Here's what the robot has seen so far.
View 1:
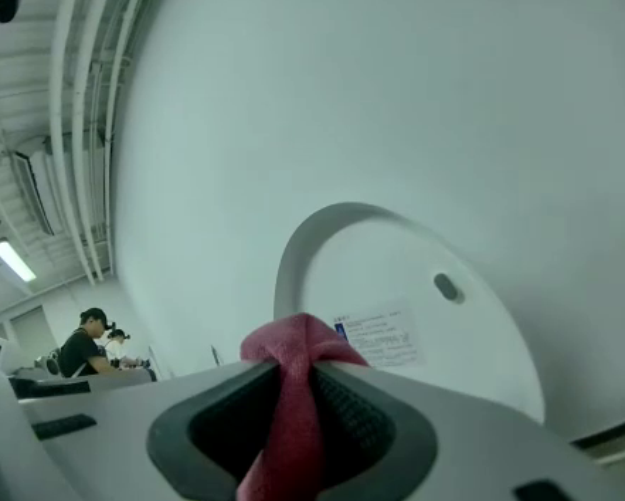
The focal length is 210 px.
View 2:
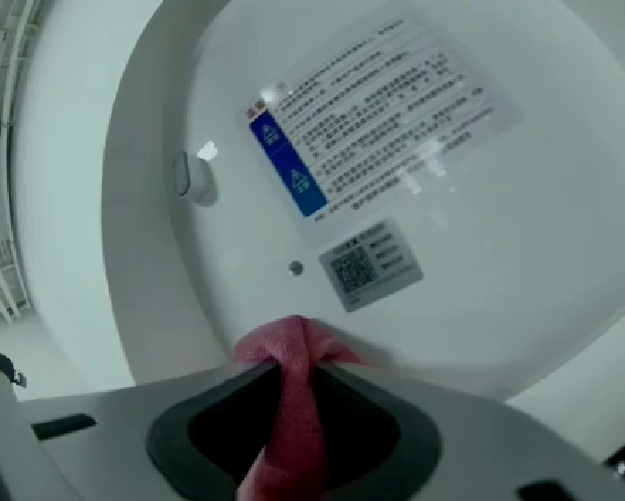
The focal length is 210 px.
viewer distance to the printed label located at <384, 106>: 0.109m
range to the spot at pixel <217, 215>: 0.147m
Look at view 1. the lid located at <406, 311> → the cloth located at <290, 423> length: 0.264m
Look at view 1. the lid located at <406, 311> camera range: 0.302m
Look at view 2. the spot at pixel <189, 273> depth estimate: 0.153m
